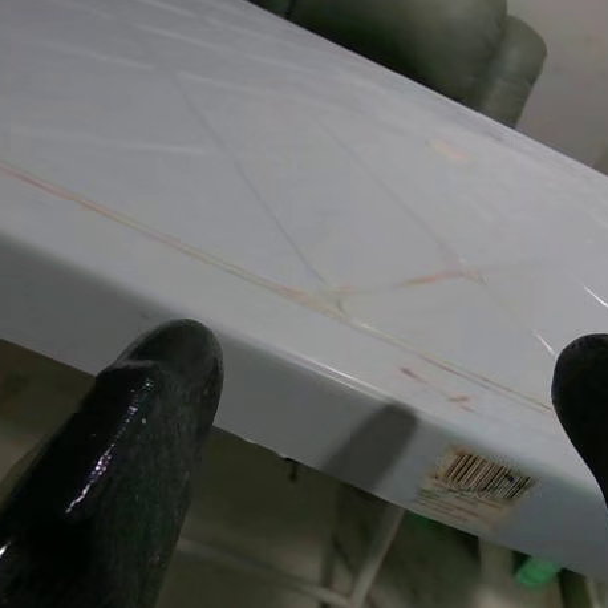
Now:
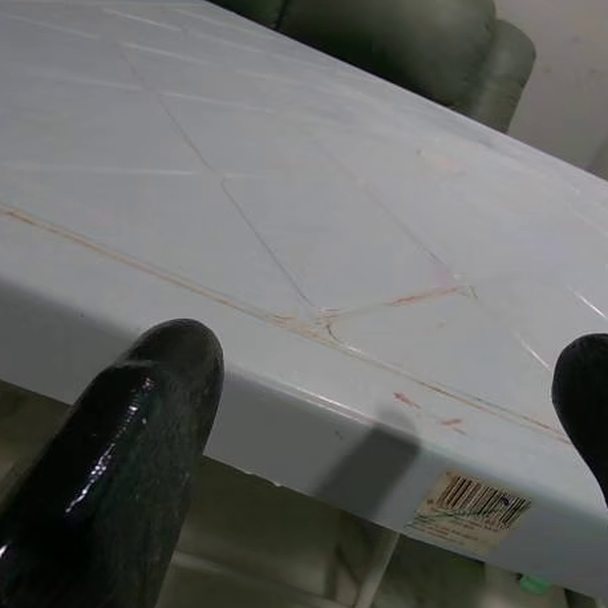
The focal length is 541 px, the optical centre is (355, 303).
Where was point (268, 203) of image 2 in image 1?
[281, 184]
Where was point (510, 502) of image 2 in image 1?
[515, 479]
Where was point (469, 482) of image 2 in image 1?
[474, 458]
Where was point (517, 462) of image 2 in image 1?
[522, 440]
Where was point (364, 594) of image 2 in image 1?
[360, 582]
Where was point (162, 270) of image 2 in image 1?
[177, 241]
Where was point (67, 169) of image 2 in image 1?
[84, 141]
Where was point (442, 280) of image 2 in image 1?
[451, 266]
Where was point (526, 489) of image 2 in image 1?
[530, 466]
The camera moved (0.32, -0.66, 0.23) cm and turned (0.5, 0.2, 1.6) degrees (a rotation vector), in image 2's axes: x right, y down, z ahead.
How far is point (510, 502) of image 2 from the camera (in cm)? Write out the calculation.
Same point in image 1: (515, 479)
Lens distortion: small
With the camera's turn undone = (515, 479) rotated by (-0.5, -0.2, -1.6) degrees = (518, 480)
Shift in y = 480 - 502 = -22 px
Pixels from centre = 480 - 303 = 177 px
Depth = (focal length * move down - pixels from centre * move ahead) / shift = (541 * (-0.66) - 177 * 0.23) / (-22) = (-357.06 - 40.71) / (-22) = -397.77 / (-22) = 18.1 cm
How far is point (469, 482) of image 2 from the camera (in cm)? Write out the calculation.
Same point in image 1: (474, 458)
Lens distortion: small
With the camera's turn undone = (474, 458) rotated by (-0.5, -0.2, -1.6) degrees = (477, 460)
Shift in y = 460 - 482 = -22 px
Pixels from centre = 460 - 303 = 157 px
Depth = (focal length * move down - pixels from centre * move ahead) / shift = (541 * (-0.66) - 157 * 0.23) / (-22) = (-357.06 - 36.11) / (-22) = -393.17 / (-22) = 17.9 cm
